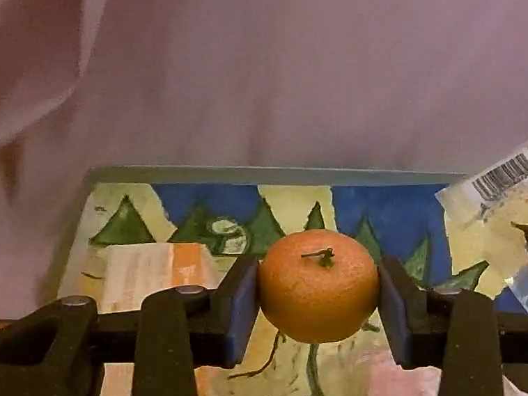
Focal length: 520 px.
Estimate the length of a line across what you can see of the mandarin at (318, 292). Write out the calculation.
Actual size ≈ 3.4 cm
Edge pixels: (316, 229), (321, 344)
Apparent size = sqrt((321 - 316)^2 + (344 - 229)^2) = 115 px
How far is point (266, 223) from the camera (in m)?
0.356
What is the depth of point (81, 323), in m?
0.088
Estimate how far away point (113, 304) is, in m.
0.202
